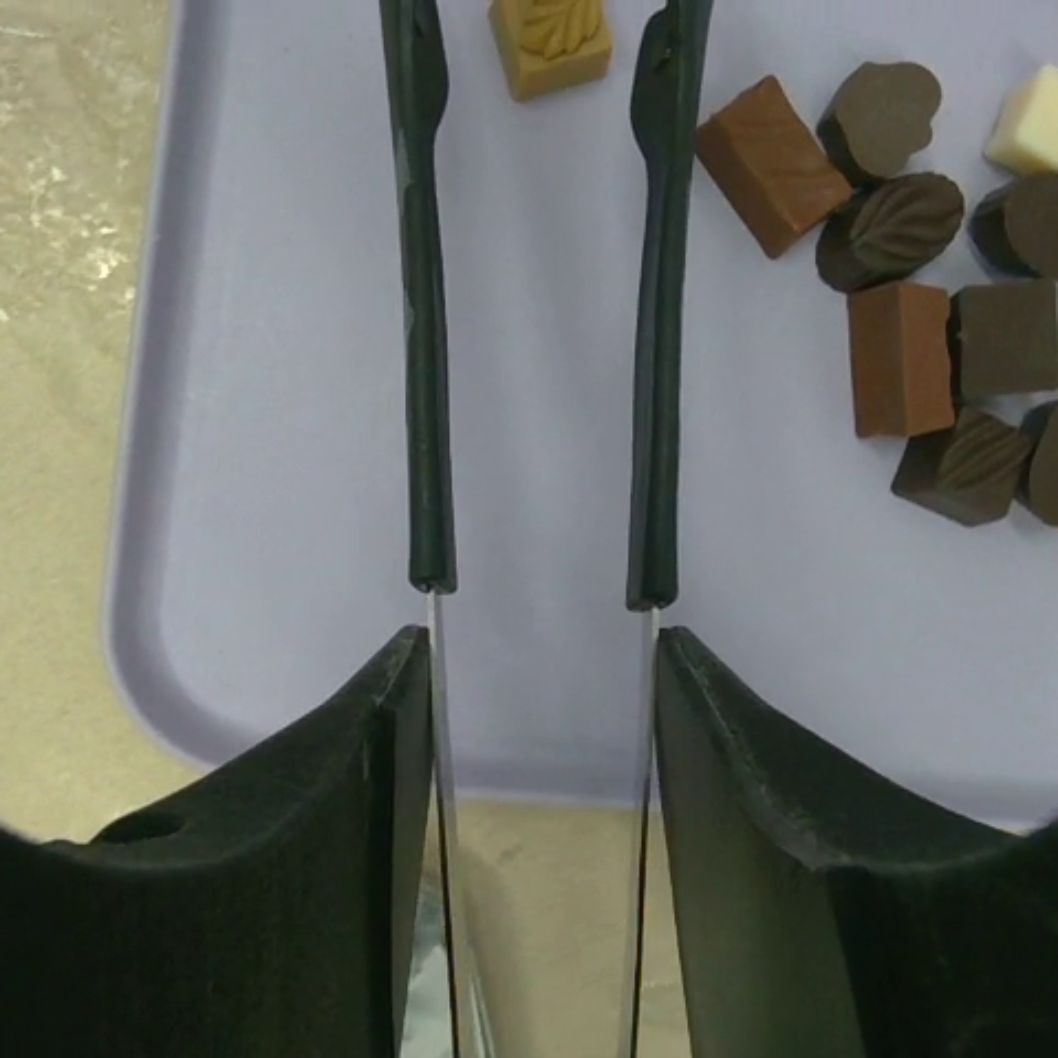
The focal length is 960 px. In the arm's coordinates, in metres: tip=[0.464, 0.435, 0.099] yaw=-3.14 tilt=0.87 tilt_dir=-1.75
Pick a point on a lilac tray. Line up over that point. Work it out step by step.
Lilac tray: pixel (1041, 693)
Spot straight below the gripper: (480, 595)
Offset right in the image ≈ 0.155 m
Offset up in the image ≈ -0.030 m
Image right, in the arm's axes = (cos(yaw), sin(yaw)) = (cos(-3.14), sin(-3.14)) = (-1.000, -0.002)
Image up, in the arm's axes = (-sin(yaw), cos(yaw)) = (0.002, -1.000)
Move = offset right × image right + offset up × image up = 0.155 × (-1.000, -0.002) + (-0.030) × (0.002, -1.000) = (-0.155, 0.030) m
New position = tip + move = (0.464, 0.435) + (-0.155, 0.030) = (0.309, 0.465) m
Distance to move = √((-0.155)² + 0.030²) = 0.158 m
Lined up already (within 0.02 m)? 0.158 ≥ 0.02, so no
